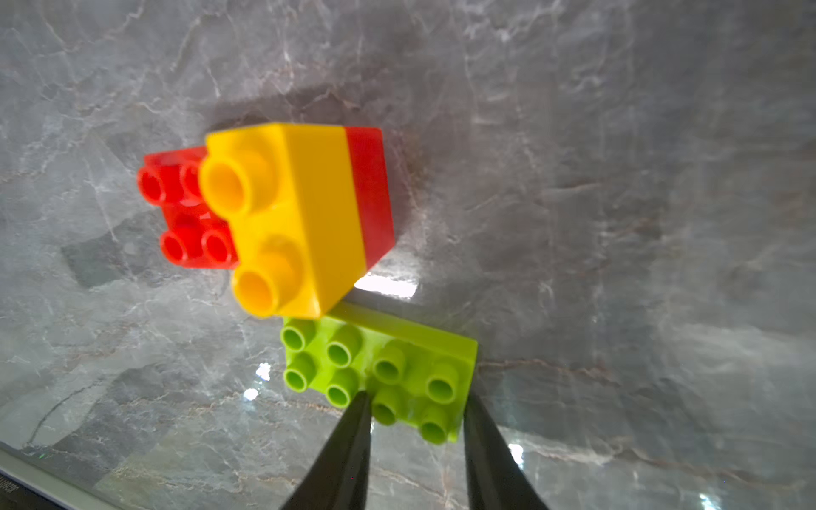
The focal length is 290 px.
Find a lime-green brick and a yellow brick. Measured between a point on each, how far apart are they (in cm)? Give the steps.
Lime-green brick: pixel (358, 349), depth ≈ 9.0 cm
Yellow brick: pixel (276, 177), depth ≈ 4.5 cm
Offset across the image ≈ 4.0 cm
Depth offset = 9.0 − 4.5 = 4.5 cm
Total distance = √(offset across the image² + depth offset²) = √(4.0² + 4.5²) = 6.0 cm
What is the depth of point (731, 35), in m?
0.053
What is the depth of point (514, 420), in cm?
9.4
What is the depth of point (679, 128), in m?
0.060
